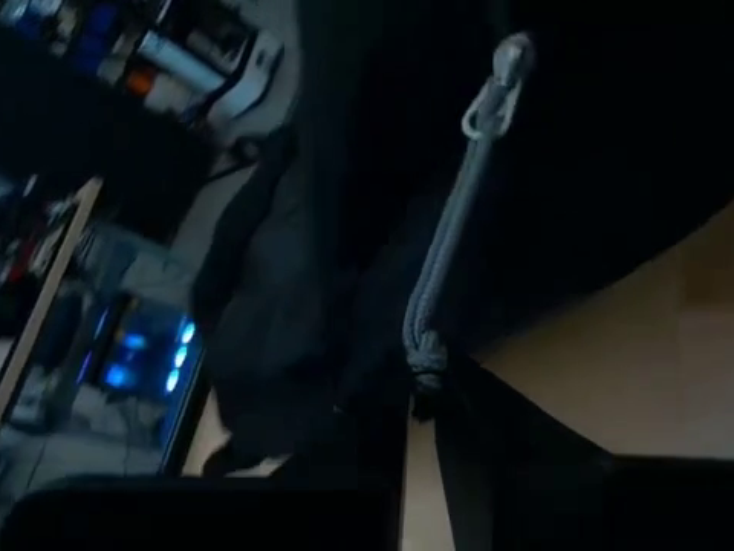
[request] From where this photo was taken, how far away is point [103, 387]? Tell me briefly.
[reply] 2.36m.
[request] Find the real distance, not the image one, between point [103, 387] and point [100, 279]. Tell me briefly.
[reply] It comes to 0.60m.
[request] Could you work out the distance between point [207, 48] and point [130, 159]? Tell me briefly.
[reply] About 0.91m, straight-line.
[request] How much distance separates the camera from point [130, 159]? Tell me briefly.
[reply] Depth: 3.07m.
